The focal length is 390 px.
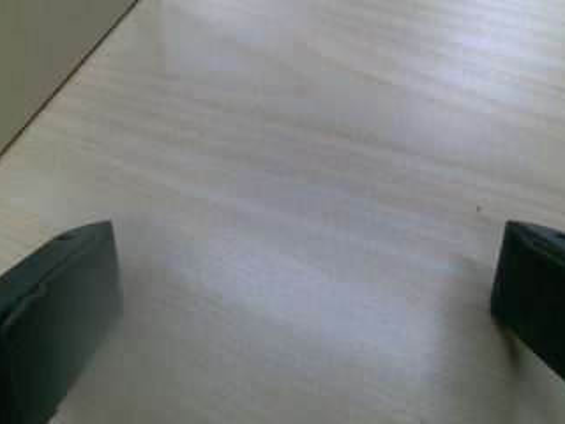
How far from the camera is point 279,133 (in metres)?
0.145

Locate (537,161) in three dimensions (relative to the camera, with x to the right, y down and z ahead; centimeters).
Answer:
(9.1, -1.8, 13.9)

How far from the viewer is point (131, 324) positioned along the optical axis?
109 millimetres

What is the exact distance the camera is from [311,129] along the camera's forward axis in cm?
14.6

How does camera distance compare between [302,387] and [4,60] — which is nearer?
[302,387]

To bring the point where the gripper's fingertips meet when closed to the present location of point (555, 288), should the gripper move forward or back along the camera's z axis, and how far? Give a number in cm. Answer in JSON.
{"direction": "back", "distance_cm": 4.0}

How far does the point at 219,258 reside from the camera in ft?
0.402

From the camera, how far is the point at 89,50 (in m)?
0.169

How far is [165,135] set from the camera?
0.145m

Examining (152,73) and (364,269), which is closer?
(364,269)

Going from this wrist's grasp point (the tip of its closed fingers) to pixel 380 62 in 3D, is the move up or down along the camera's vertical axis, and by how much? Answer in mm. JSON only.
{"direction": "up", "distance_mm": 69}

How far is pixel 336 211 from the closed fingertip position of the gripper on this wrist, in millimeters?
23

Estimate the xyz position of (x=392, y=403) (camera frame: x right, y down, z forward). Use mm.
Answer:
(30, 52, 104)

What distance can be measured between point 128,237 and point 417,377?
0.325ft

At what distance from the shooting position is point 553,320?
0.242 ft

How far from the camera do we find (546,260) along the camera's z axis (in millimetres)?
74

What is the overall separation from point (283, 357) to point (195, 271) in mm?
38

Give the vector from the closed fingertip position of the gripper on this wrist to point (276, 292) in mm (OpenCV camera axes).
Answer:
(-7, 18, 5)

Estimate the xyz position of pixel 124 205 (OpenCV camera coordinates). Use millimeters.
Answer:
(-55, -2, 132)

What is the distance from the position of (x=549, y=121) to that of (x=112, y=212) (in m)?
0.165

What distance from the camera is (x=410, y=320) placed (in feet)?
0.373

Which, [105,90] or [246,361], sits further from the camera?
[105,90]

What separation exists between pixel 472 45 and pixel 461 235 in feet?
0.303

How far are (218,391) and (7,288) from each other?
6.1cm

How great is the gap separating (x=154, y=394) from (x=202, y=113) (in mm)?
100
